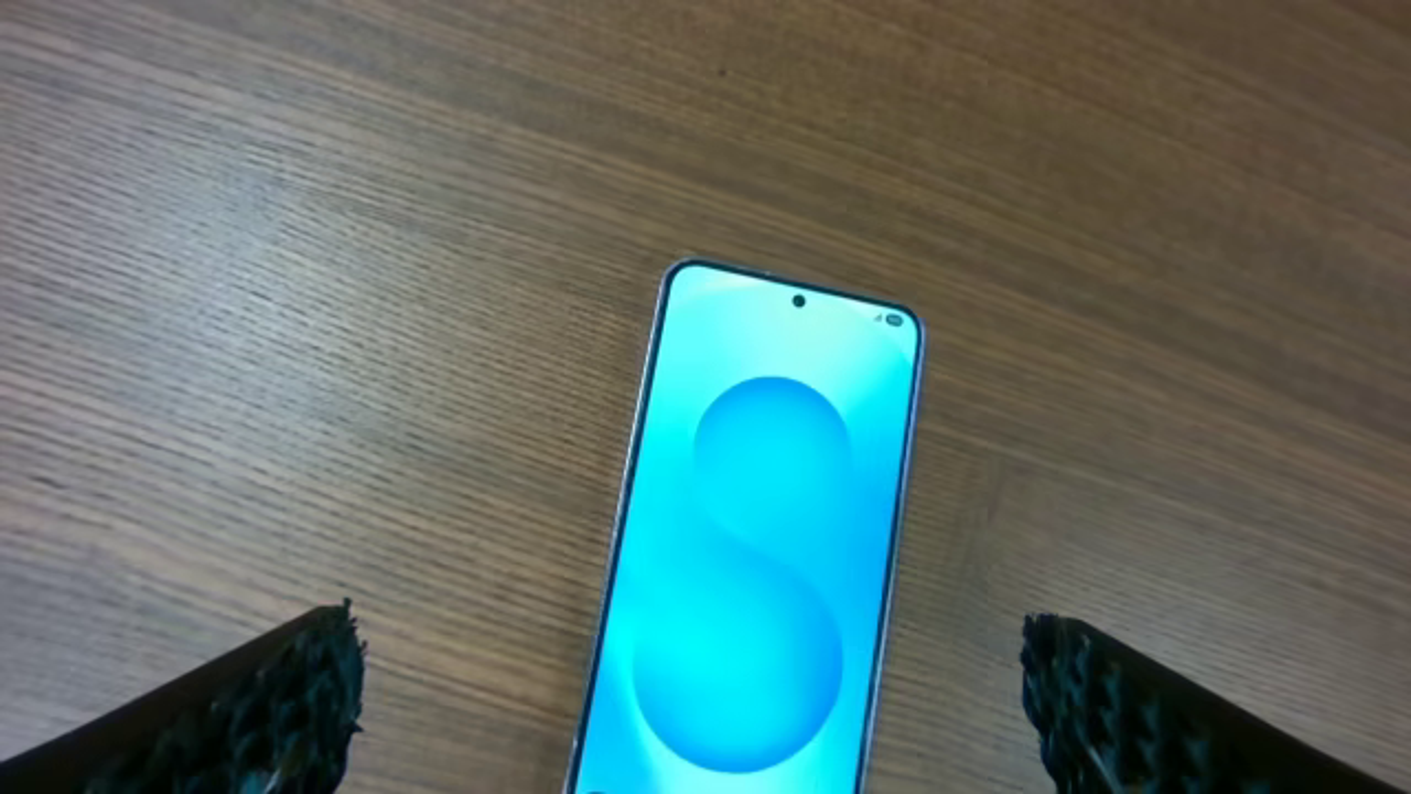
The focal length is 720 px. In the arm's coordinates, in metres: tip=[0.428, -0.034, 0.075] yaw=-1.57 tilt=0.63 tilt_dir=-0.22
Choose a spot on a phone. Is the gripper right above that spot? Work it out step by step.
Phone: at (759, 550)
Where the gripper would land: (649, 588)
Gap right in the picture: about 0.027 m
Gap up in the picture: about 0.009 m
Picture right, in the arm's axes = (cos(yaw), sin(yaw)) = (cos(-1.57), sin(-1.57)) = (0.001, -1.000)
Picture up, in the arm's axes = (-sin(yaw), cos(yaw)) = (1.000, 0.001)
Move = gap right * picture right + gap up * picture up = 0.027 * (0.001, -1.000) + 0.009 * (1.000, 0.001) = (0.009, -0.027) m
Goal = tip + move = (0.428, -0.034) + (0.009, -0.027) = (0.437, -0.061) m
Length of the move = sqrt(0.009^2 + (-0.027)^2) = 0.028 m
Lined up (within 0.02 m)? 0.028 >= 0.02, so no
